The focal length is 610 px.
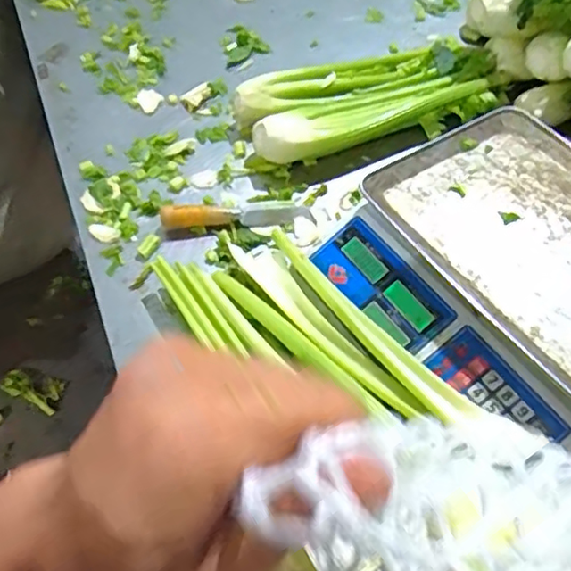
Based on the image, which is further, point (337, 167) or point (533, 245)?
point (337, 167)

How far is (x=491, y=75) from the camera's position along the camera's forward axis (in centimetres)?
83.4

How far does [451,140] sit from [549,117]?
21.7 cm

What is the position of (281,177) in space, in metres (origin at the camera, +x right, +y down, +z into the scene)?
(-0.005, -0.139, 0.789)

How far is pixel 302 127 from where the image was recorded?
76.9cm

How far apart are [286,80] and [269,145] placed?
110mm

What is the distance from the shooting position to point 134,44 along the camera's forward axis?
94.7cm

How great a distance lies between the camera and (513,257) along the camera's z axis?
1.922ft

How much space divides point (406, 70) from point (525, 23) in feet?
0.533

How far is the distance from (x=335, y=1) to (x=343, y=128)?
14.48 inches

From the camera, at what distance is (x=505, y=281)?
568mm

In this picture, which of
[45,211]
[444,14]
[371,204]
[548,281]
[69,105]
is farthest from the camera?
[45,211]

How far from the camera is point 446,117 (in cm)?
82.6

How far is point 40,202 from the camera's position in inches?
55.66

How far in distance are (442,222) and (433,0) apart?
1.891 feet

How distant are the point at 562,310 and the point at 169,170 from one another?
500 millimetres

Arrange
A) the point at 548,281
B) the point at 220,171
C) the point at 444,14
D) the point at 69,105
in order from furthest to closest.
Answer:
the point at 444,14 → the point at 69,105 → the point at 220,171 → the point at 548,281

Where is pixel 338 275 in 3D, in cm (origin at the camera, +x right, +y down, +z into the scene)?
(5.6, -1.1, 63.8)

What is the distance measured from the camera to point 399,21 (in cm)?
98.5

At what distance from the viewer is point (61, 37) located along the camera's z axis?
3.106 feet

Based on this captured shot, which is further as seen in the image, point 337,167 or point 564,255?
point 337,167

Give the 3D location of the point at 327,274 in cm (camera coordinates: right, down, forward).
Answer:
(4.5, -1.2, 64.3)

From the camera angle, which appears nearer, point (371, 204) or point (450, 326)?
point (450, 326)
